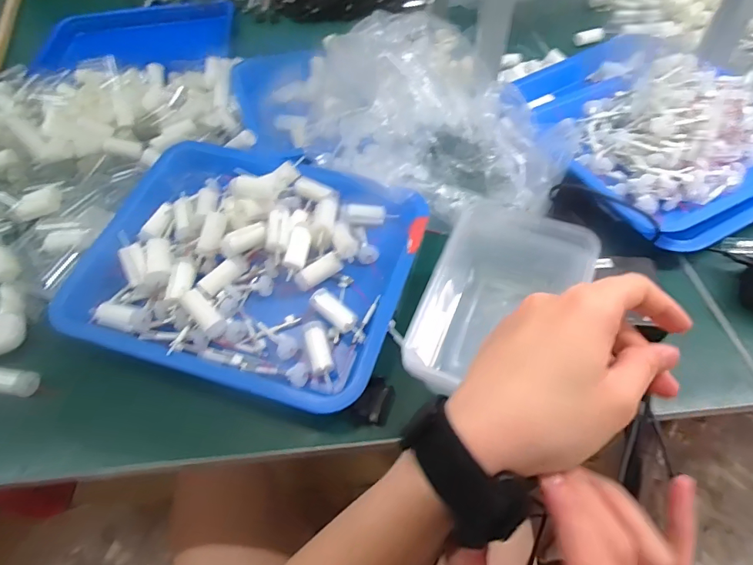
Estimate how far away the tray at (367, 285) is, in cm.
44.9
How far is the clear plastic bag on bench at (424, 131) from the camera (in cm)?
52.2
